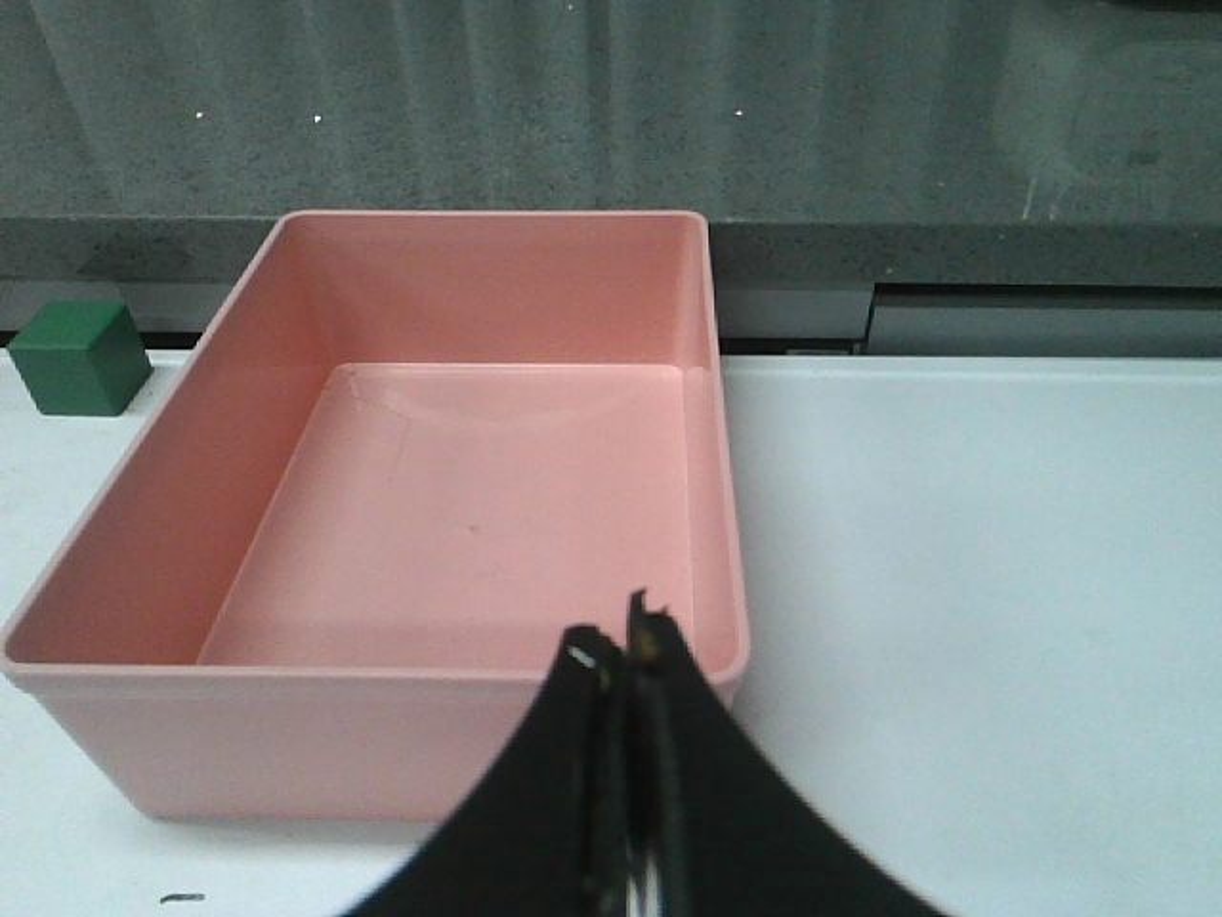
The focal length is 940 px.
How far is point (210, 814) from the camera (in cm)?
35.5
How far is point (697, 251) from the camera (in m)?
0.511
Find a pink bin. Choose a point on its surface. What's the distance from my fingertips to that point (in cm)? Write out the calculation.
Where the fingertips would meet: pixel (628, 694), depth ≈ 11.7 cm
Pink bin: pixel (361, 736), depth ≈ 31.3 cm
Ahead = object depth − fingertip depth = 31.3 − 11.7 = 19.6 cm
Right of the fingertips ≈ -8.3 cm
Down from the fingertips ≈ 6.7 cm
Distance = √(ahead² + right² + down²) = √(19.6² + (-8.3)² + 6.7²) = 22.3 cm
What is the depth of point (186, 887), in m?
0.343
